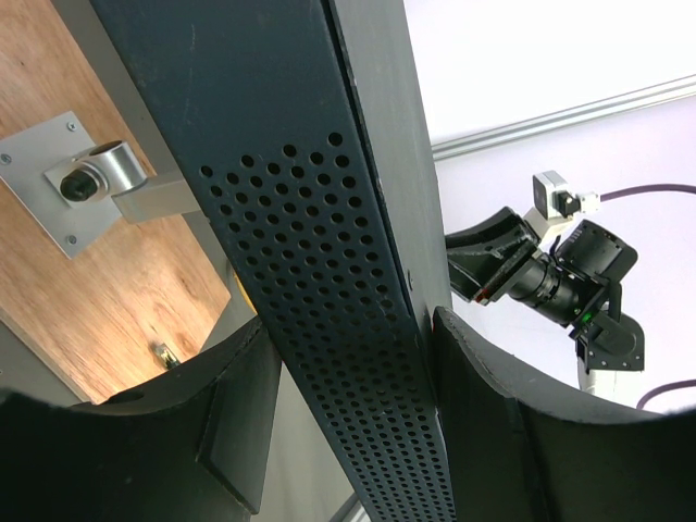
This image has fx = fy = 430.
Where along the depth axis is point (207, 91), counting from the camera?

8.5 centimetres

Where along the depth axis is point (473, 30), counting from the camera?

81.8 centimetres

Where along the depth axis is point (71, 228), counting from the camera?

36.1 centimetres

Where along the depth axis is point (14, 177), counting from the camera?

32.4 centimetres

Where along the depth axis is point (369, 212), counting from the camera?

9.7 centimetres

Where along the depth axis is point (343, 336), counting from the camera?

12.1 centimetres

